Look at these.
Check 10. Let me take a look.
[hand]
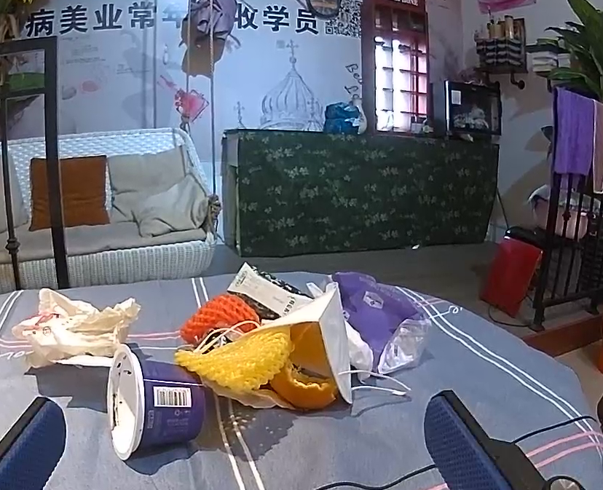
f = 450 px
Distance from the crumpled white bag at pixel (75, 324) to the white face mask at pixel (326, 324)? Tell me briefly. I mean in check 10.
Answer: Close to 9.3 in.
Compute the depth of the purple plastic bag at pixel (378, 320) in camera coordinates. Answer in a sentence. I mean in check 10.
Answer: It's 19.5 in away.
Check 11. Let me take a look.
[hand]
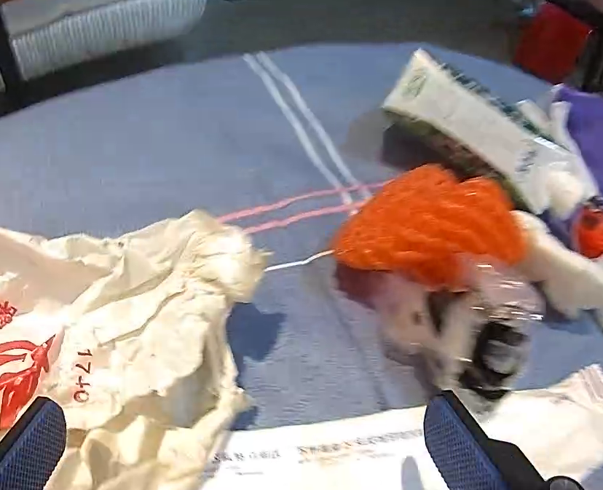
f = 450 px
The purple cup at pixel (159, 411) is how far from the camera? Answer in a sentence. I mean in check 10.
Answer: That's 11.1 in.
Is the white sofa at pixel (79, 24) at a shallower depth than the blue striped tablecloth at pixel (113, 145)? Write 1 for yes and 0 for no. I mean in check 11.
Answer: 0
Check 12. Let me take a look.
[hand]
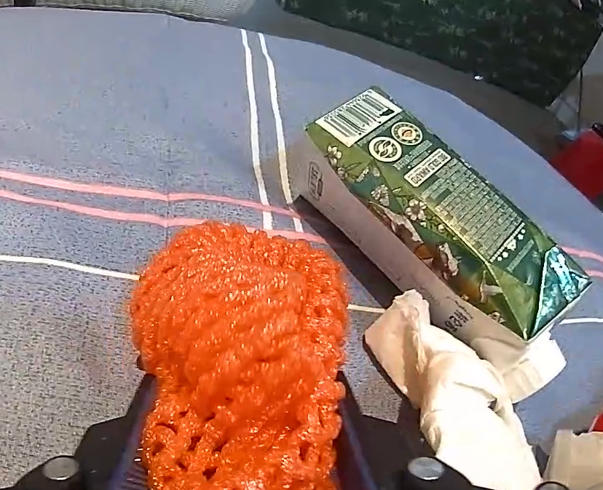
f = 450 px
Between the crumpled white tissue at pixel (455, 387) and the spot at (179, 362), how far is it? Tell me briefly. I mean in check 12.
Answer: About 3.5 in, straight-line.
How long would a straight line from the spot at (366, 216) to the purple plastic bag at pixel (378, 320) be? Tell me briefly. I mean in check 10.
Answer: Looks like 87.9 in.
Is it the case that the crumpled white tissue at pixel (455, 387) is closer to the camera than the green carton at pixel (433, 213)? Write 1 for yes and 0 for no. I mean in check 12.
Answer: 1
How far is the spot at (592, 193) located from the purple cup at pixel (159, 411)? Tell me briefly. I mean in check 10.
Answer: roughly 75.3 in
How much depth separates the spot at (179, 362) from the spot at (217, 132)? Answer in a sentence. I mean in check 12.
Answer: The gap is 4.9 in.
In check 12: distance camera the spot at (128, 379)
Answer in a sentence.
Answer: The camera is 4.9 in from the spot at (128, 379).
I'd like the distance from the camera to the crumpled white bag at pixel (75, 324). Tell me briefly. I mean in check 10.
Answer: 15.0 in, roughly.
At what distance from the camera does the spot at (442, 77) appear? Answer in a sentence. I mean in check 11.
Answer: I'd estimate 9.0 in.
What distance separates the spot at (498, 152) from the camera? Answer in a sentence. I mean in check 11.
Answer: The spot at (498, 152) sits about 8.9 in away.
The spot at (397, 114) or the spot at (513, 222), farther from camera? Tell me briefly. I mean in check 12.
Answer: The spot at (397, 114), I'd say.
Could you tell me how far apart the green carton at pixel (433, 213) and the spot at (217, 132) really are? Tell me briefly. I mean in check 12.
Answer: roughly 4.6 in
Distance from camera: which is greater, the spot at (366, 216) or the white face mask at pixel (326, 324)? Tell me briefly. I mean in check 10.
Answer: the spot at (366, 216)
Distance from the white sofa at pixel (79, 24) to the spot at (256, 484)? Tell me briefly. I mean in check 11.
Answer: Looks like 45.4 in.
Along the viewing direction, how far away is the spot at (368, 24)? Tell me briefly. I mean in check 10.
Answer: 111.6 in from the camera.
